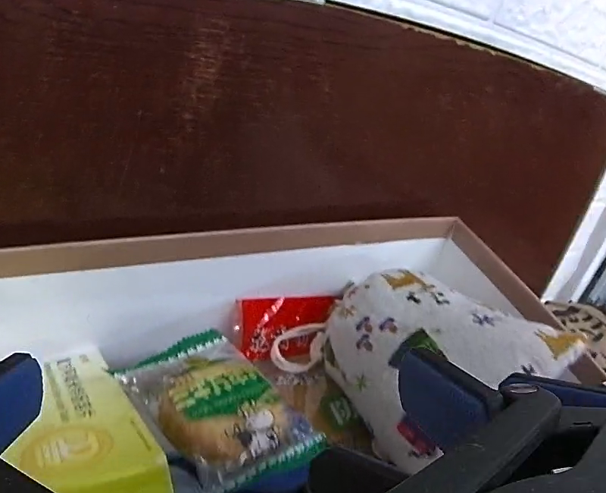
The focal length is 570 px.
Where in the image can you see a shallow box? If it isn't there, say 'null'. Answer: (200, 271)
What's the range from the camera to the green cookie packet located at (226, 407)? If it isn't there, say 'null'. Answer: 0.214m.
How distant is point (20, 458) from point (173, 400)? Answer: 0.063m.
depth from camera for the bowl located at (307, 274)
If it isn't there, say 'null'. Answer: null
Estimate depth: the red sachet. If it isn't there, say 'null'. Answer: 0.315m.
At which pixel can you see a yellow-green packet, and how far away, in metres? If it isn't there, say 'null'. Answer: (86, 426), 0.197m
